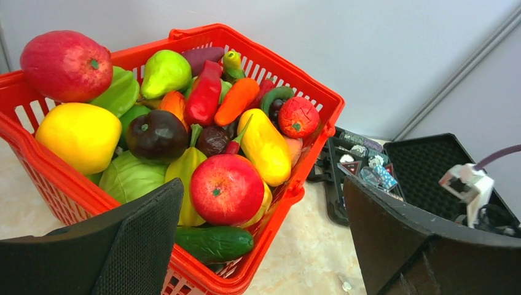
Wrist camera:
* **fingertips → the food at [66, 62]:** 0.239 m
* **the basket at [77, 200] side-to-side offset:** left by 0.150 m
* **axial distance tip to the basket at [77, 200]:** 0.022 m
